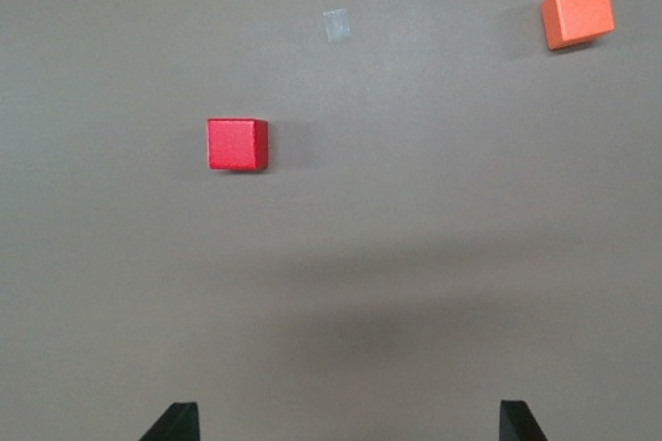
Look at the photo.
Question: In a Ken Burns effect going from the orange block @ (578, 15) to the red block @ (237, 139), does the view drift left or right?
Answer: Left.

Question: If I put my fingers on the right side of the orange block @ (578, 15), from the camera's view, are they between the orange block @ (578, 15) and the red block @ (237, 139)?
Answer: No.

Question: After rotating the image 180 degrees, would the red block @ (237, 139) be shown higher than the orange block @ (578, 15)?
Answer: Yes.

